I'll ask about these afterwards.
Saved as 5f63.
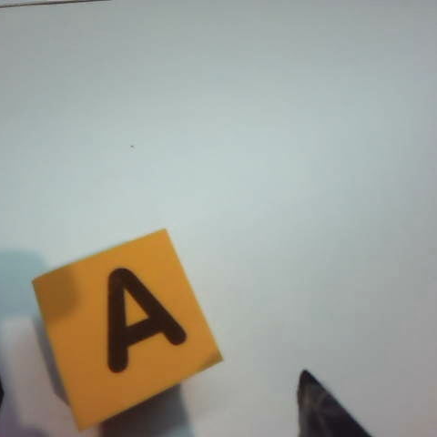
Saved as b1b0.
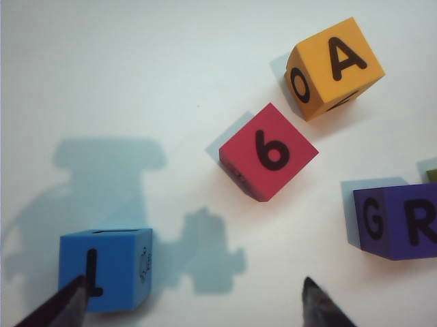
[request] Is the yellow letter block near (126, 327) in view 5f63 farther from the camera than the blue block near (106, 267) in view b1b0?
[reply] no
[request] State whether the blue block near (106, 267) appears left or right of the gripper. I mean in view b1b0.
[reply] left
